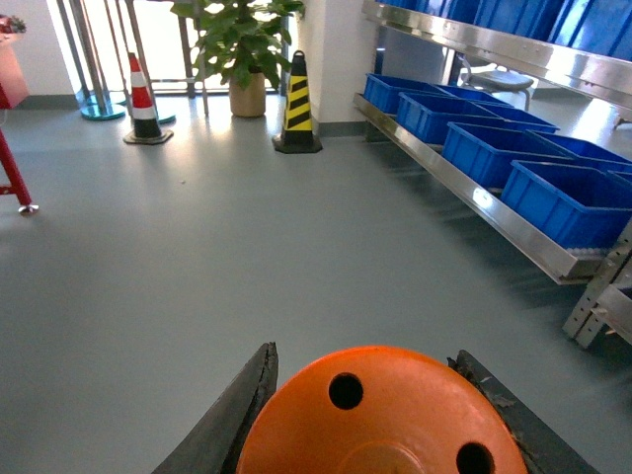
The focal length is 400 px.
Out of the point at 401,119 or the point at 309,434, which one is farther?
the point at 401,119

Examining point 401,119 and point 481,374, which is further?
point 401,119

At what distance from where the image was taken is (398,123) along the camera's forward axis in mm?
2345

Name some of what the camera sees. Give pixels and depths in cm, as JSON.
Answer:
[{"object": "orange cap", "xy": [381, 420], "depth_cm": 6.5}]

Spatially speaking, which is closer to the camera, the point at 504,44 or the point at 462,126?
the point at 504,44

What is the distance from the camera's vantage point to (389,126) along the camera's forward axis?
7.893ft

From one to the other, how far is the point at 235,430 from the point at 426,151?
2.130 meters

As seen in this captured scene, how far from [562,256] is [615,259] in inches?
6.24

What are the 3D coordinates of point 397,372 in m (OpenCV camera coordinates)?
(0.013, 0.022, 0.068)

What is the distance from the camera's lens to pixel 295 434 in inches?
2.56

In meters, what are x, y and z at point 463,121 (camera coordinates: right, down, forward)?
(0.765, -0.664, 2.112)

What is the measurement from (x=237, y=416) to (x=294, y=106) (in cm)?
285.6

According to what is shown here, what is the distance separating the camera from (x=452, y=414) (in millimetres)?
65

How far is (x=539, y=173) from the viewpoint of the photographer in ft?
5.349

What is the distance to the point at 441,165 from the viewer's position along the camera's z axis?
192.6 cm

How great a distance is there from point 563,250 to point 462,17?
118.4cm

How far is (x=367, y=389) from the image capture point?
0.221 ft

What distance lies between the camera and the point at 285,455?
0.211ft
